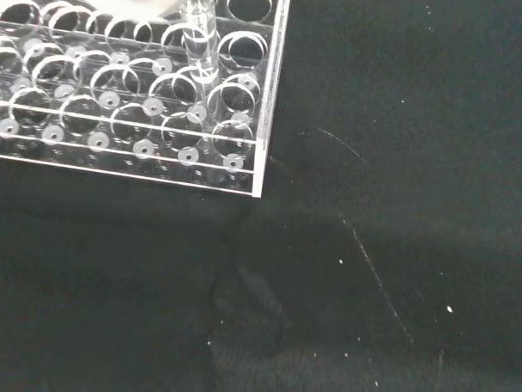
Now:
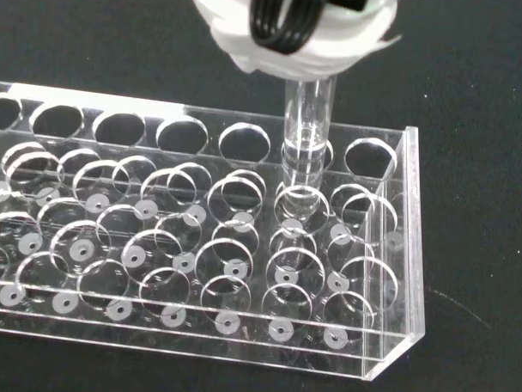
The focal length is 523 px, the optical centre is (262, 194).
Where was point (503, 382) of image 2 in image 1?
[368, 203]
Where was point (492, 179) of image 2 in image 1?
[393, 38]
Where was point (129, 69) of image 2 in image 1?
out of view
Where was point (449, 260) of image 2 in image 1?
[341, 106]
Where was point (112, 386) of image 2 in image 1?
[46, 193]
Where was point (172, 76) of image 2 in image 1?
out of view
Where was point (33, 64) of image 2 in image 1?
out of view
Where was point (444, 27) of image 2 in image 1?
out of view
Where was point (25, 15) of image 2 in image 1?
out of view
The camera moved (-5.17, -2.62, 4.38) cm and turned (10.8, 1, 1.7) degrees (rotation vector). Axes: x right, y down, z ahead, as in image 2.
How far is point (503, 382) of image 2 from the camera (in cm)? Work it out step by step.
In image 1: (368, 203)
Lens distortion: small
Corrected for the turn = (368, 203) rotated by (-10.8, -1, -1.7) degrees = (362, 300)
Parallax in x = 362 - 503 = -141 px
Pixels from centre = 362 - 262 = 100 px
Depth = (focal length * move right - pixels from centre * move ahead) / parallax = (523 * (-5.17) - 100 * 4.38) / (-141) = (-2703.91 - 438) / (-141) = -3141.91 / (-141) = 22.3 cm
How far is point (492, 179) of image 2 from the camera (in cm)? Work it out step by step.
In image 1: (393, 38)
Lens distortion: small
Corrected for the turn = (393, 38) rotated by (-10.8, -1, -1.7) degrees = (376, 138)
Parallax in x = 376 - 492 = -116 px
Pixels from centre = 376 - 262 = 114 px
Depth = (focal length * move right - pixels from centre * move ahead) / parallax = (523 * (-5.17) - 114 * 4.38) / (-116) = (-2703.91 - 499.32) / (-116) = -3203.23 / (-116) = 27.6 cm
